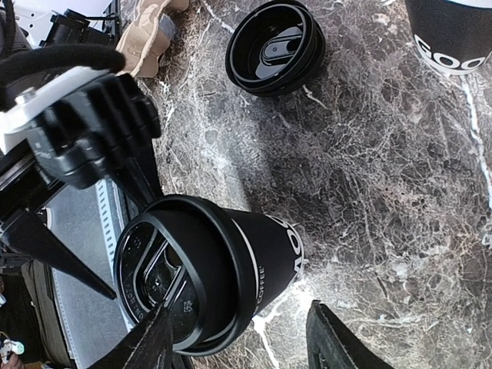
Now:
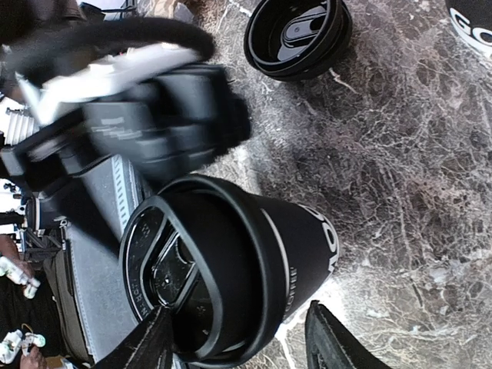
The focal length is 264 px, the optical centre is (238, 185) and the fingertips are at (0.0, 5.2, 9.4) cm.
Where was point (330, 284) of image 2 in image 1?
[303, 279]
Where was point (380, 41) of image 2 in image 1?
[350, 62]
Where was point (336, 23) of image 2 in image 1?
[311, 44]
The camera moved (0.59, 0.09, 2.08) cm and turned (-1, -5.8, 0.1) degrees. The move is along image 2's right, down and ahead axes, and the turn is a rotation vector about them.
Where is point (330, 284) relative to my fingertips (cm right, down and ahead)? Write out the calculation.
Same point in image 1: (303, 279)
Lens distortion: too large to triangulate
Estimated depth ≈ 17.3 cm
Right of the camera ≈ 6.6 cm
Down from the camera ≈ 7.1 cm
Offset = (right, down, depth) − fingertips = (6.6, 7.1, 17.3) − (0.0, 5.2, 9.4) = (6.6, 1.9, 7.9) cm
Between the fingers? no
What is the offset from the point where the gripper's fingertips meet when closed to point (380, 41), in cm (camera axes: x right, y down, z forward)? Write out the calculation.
Same point in image 1: (350, 62)
Lens distortion: too large to triangulate
Estimated depth ≈ 15.6 cm
Right of the camera ≈ 10.5 cm
Down from the camera ≈ -10.6 cm
Offset = (right, down, depth) − fingertips = (10.5, -10.6, 15.6) − (0.0, 5.2, 9.4) = (10.5, -15.8, 6.2) cm
Between the fingers? no
